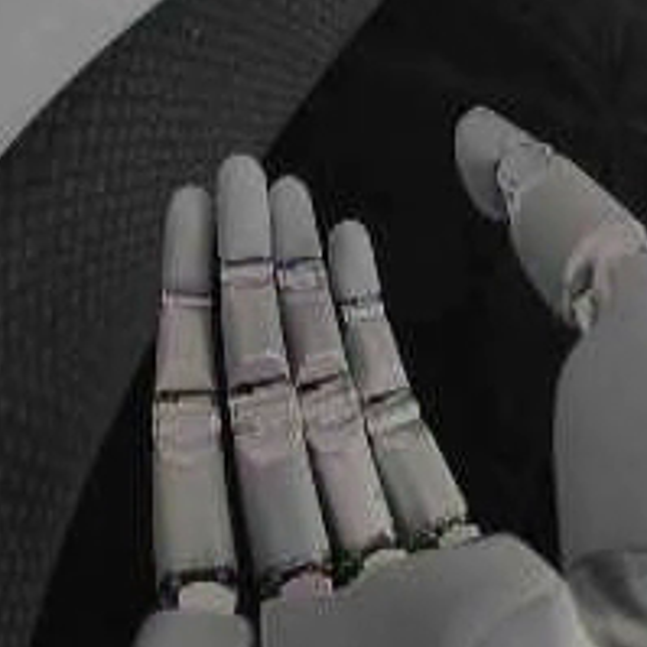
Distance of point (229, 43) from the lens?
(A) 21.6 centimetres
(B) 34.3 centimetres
A
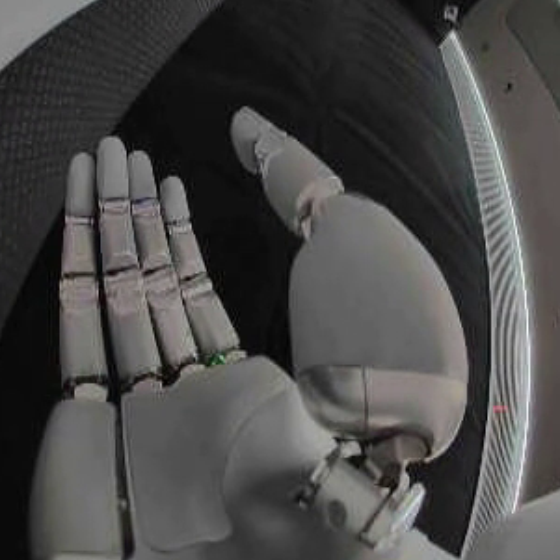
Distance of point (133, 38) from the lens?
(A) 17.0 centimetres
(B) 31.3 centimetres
A
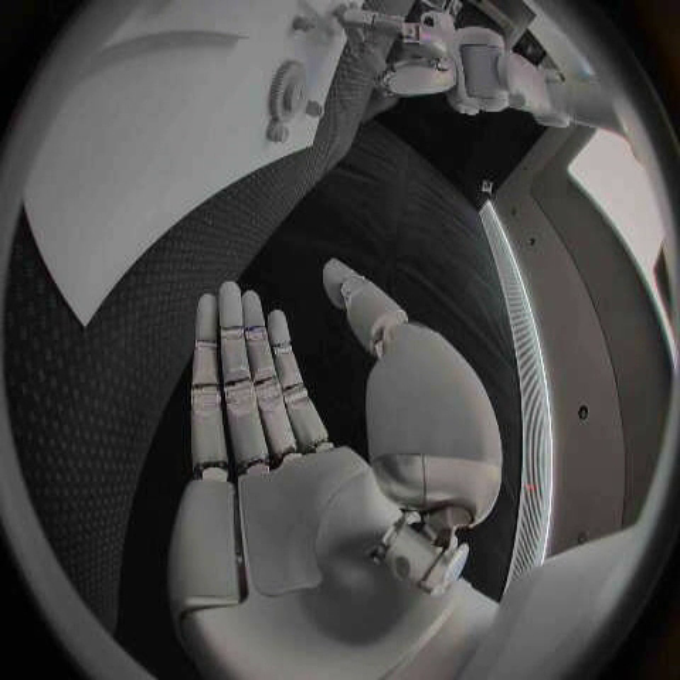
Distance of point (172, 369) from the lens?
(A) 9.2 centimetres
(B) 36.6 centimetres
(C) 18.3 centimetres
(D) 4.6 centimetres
C
